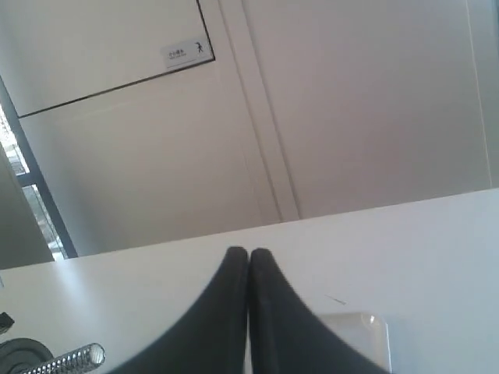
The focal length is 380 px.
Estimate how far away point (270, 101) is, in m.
1.048
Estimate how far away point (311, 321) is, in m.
0.077
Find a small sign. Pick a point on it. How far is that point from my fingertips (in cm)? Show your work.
Where the fingertips would meet: at (246, 272), depth ≈ 12.0 cm
Small sign: at (189, 52), depth ≈ 106.2 cm
Forward = object depth - fingertip depth = 106.2 - 12.0 = 94.2 cm
Right of the fingertips ≈ -16.2 cm
Down from the fingertips ≈ -35.8 cm
Total distance = √(forward² + right² + down²) = √(94.2² + (-16.2)² + (-35.8)²) = 102.1 cm
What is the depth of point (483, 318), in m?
0.403
